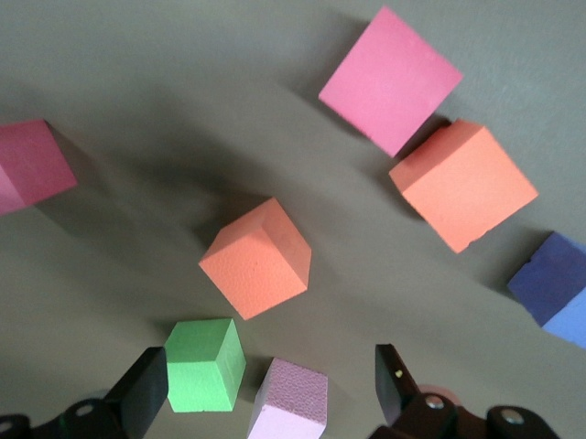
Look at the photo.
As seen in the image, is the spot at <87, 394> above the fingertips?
No.
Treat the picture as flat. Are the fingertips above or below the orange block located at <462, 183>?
In the picture, the fingertips are below the orange block located at <462, 183>.
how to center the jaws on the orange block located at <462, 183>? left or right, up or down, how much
The offset is 4.6 inches to the right and 3.0 inches up.
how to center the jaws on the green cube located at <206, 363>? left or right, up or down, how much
The offset is 2.5 inches to the left and 3.0 inches down.
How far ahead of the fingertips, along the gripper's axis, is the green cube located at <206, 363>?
About 5.1 inches.
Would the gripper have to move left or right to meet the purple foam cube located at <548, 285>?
I'm going with right.
